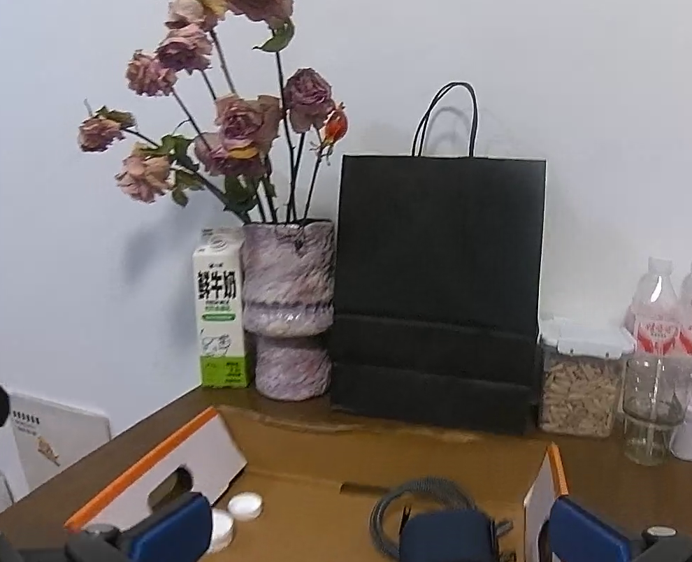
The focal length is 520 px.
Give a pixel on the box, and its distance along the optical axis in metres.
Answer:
(311, 486), 0.477 metres

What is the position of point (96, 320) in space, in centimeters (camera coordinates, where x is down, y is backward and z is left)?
(6.3, -97.9, 51.0)

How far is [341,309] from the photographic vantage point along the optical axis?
662mm

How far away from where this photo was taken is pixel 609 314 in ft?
2.106

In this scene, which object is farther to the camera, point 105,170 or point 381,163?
point 105,170

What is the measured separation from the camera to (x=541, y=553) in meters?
0.323

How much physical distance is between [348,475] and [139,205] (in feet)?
2.150

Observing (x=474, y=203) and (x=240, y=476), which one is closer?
(x=240, y=476)

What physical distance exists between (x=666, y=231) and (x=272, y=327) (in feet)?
1.777

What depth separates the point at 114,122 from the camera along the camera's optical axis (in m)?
0.658

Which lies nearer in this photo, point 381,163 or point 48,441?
point 381,163

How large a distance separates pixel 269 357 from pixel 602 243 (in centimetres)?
48.0

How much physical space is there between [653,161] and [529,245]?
0.238 meters

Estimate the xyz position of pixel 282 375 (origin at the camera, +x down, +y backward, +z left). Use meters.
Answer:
(0.129, -0.706, 0.089)

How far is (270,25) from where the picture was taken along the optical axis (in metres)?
0.491

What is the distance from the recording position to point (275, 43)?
0.491 meters

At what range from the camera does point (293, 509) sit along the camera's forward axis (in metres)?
0.440

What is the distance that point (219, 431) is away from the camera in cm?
49.1
